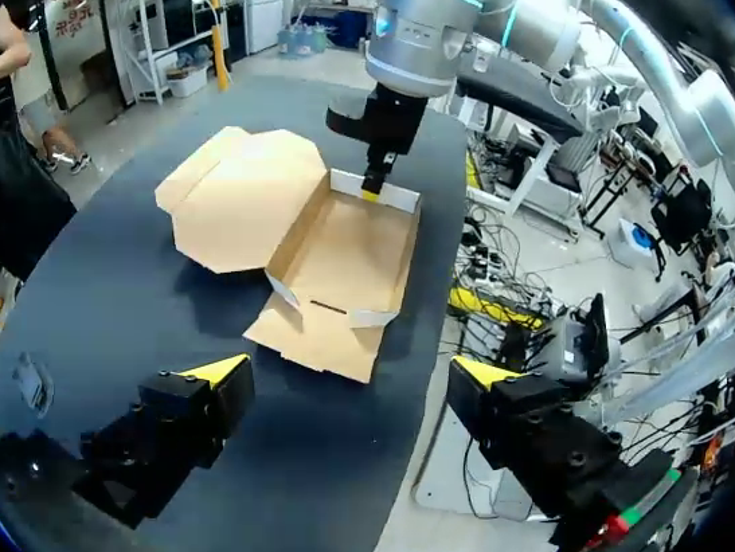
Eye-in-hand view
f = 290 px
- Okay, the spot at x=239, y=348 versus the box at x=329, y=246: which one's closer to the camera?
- the spot at x=239, y=348
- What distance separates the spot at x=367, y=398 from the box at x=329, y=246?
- about 197 mm
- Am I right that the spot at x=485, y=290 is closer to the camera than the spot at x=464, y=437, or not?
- no
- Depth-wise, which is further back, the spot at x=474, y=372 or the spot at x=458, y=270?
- the spot at x=458, y=270
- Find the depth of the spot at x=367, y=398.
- about 278 mm
